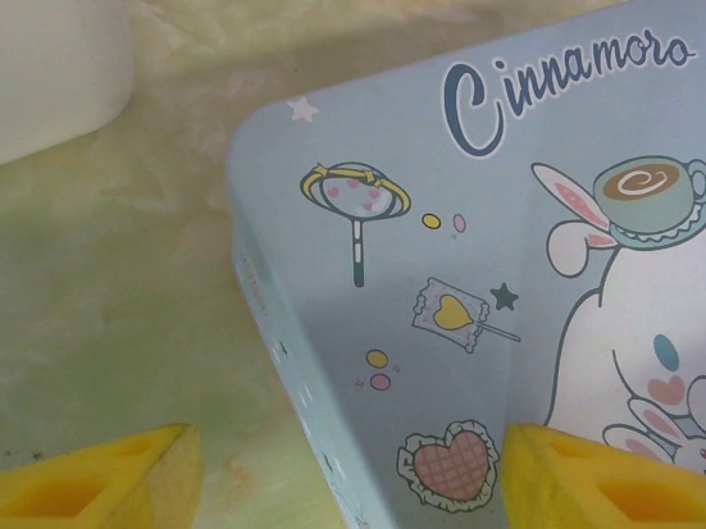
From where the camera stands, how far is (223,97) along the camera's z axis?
0.184m

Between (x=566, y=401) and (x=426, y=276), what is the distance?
3.8cm

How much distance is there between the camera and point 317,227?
0.335ft

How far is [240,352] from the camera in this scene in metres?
0.160

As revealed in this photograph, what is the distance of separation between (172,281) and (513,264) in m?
0.106

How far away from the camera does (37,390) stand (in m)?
0.143

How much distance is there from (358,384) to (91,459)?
0.046 metres

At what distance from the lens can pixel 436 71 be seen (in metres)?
0.120

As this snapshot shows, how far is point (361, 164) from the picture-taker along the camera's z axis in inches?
4.25

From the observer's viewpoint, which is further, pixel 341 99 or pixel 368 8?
pixel 368 8

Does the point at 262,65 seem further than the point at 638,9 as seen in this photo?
Yes

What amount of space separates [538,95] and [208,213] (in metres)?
0.108

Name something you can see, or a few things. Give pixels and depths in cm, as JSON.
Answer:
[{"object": "tin", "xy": [472, 287], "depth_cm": 10.6}]

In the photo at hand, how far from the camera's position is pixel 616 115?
0.128m

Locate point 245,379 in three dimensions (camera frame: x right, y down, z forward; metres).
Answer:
(-0.034, 0.036, 0.158)

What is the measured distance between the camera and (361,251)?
0.336 feet

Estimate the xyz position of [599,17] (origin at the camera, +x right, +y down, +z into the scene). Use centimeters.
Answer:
(6.7, -6.7, 13.6)

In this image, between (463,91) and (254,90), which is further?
(254,90)
